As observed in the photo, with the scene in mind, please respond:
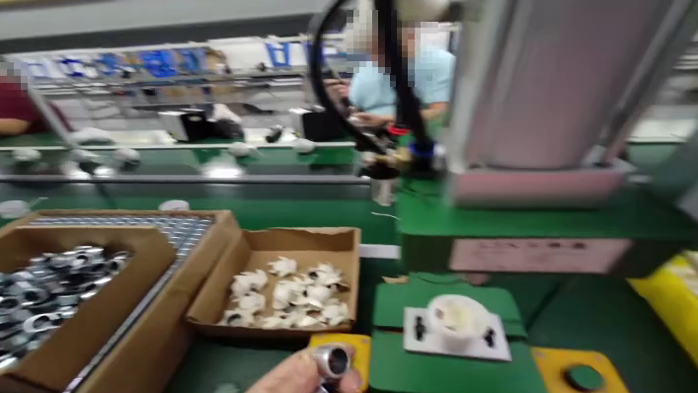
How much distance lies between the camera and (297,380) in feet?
0.579

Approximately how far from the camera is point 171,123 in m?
1.241

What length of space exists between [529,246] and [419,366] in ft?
0.881

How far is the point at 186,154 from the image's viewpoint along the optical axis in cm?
127.6

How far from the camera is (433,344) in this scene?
31.9 centimetres

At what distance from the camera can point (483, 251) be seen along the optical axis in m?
0.144

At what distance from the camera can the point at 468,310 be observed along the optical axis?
1.023 feet

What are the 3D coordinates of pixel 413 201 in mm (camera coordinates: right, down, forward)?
(34, 4, 163)

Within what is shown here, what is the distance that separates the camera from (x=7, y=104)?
167.4cm

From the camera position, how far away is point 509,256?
0.145 metres

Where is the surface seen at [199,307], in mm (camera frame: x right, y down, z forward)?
(-192, 191, 393)

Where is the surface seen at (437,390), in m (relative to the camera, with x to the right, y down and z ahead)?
(0.085, 0.247, 0.293)

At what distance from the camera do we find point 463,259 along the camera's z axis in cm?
15.0
